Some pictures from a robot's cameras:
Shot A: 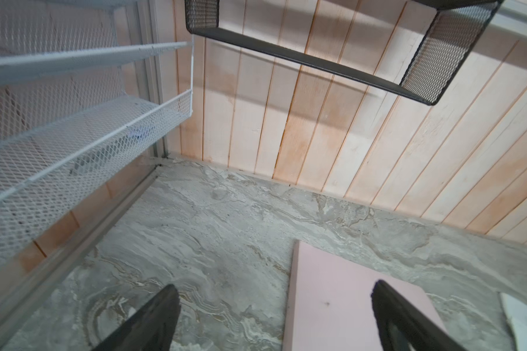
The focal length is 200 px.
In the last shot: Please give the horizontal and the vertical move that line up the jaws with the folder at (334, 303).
9.1 centimetres right / 19.7 centimetres down
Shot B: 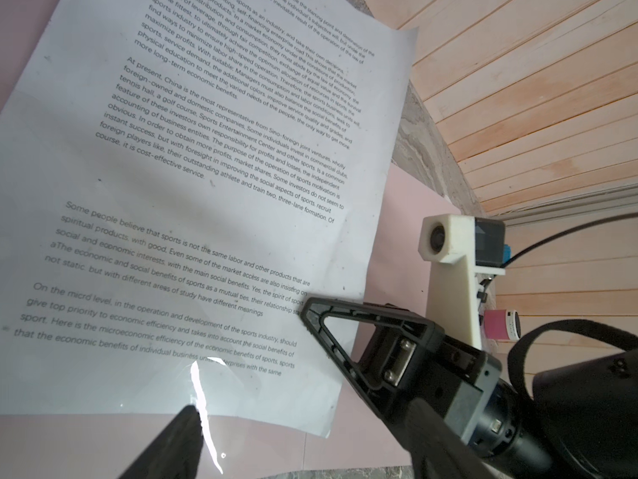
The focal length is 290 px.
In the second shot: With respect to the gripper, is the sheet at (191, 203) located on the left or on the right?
left
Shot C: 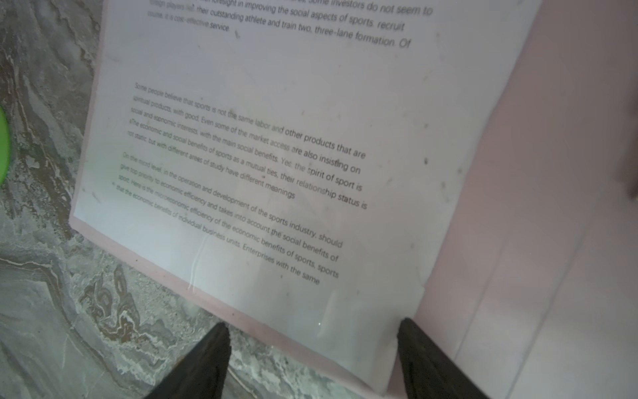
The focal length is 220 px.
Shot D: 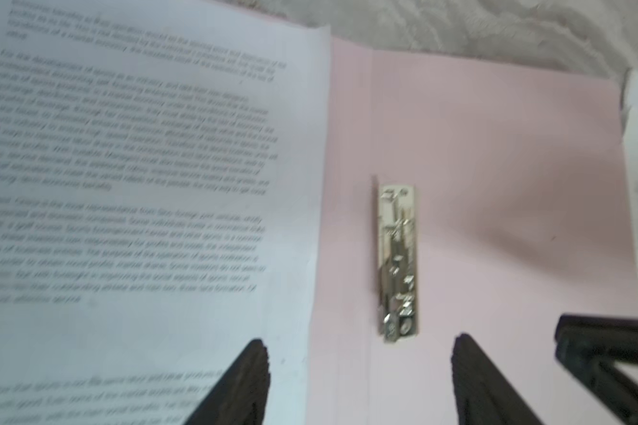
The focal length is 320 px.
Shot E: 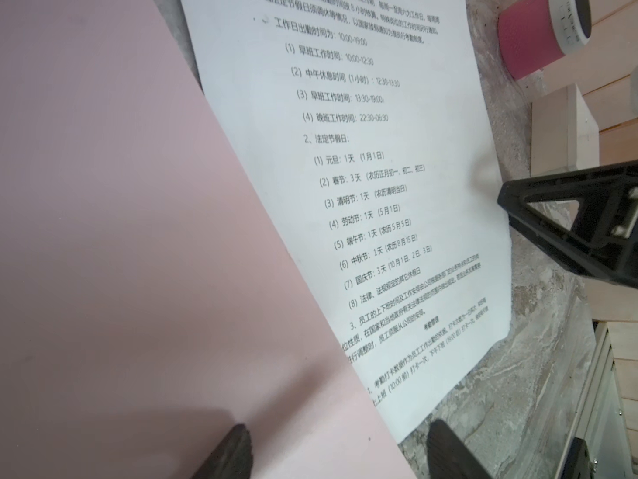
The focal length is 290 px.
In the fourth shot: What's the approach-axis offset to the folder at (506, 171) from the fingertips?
19.0 centimetres
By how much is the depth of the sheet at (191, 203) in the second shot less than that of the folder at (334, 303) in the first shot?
12.0 centimetres
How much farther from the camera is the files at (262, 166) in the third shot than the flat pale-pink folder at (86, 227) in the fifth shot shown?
3.0 centimetres
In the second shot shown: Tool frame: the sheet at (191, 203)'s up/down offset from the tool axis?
3.6 centimetres up
